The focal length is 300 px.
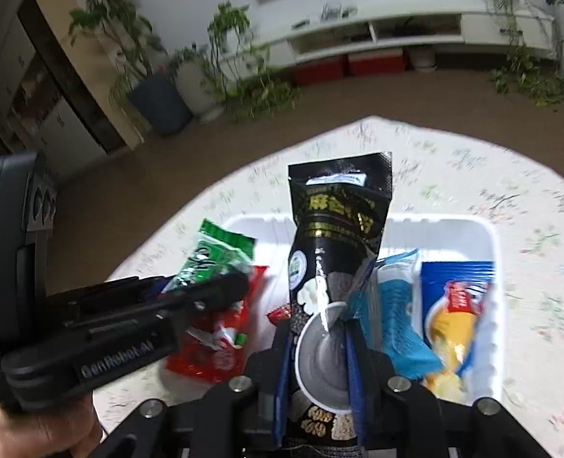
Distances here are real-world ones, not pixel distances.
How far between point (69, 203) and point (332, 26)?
3.19 metres

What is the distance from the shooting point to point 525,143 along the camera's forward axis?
84.4cm

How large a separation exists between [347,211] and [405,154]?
10.91 inches

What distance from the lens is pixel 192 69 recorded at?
72.59 inches

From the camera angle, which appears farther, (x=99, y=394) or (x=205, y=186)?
(x=205, y=186)

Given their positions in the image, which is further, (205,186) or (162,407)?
(205,186)

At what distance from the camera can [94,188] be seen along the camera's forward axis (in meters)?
2.60

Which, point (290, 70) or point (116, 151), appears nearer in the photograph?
point (290, 70)

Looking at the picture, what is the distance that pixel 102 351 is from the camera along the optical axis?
120mm

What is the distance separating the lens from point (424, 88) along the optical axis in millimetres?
1351

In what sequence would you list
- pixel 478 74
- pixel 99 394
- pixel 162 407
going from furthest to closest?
pixel 478 74
pixel 99 394
pixel 162 407

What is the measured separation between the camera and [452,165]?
0.30 m

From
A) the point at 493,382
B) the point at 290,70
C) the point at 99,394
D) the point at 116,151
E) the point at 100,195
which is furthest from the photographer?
the point at 116,151

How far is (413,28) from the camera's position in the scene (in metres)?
1.36

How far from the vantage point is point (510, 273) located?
0.19 metres

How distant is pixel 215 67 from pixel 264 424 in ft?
7.17

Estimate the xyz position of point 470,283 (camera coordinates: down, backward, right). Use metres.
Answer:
(0.036, -0.175, 0.132)

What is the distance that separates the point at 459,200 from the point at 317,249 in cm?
23.4

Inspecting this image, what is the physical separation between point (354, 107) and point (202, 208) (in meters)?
1.28

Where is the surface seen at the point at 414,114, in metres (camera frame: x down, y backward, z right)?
(-0.542, -1.209, 0.592)

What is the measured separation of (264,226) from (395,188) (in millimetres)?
149

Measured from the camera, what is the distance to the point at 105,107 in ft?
7.88

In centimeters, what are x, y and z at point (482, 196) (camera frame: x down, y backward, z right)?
(-3.8, -25.6, 20.5)
